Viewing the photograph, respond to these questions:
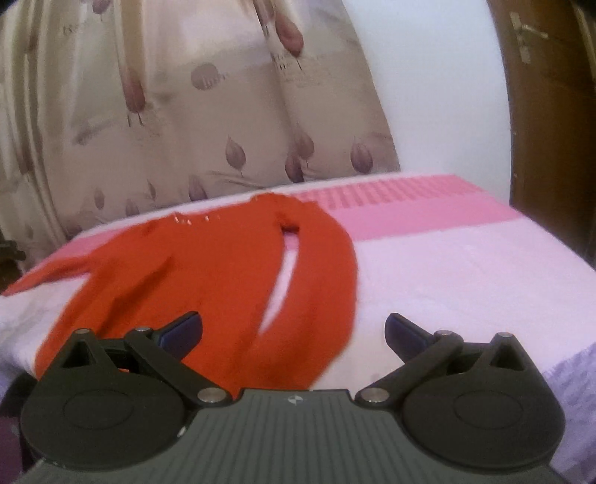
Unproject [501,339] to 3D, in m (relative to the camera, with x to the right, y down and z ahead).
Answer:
(0.072, 0.031, 0.073)

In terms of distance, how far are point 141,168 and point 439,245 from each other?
0.76 metres

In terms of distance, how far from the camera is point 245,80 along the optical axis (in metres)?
0.58

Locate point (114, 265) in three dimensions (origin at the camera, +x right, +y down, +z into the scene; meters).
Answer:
(-0.282, 0.024, 0.364)

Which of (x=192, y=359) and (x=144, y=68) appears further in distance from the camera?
(x=144, y=68)

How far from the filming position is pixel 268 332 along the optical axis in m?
0.23

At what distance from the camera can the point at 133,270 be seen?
1.090 ft

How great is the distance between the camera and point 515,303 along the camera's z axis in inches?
7.76

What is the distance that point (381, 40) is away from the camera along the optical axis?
51.5 centimetres

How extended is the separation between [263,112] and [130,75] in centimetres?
37.5

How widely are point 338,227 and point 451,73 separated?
1.902ft

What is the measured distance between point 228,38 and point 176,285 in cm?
60.6

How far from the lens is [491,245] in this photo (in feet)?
0.94

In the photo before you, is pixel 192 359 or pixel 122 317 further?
pixel 122 317

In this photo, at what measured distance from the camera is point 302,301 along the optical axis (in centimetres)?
26.0

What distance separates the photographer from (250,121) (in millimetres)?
629

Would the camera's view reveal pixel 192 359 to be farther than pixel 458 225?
No

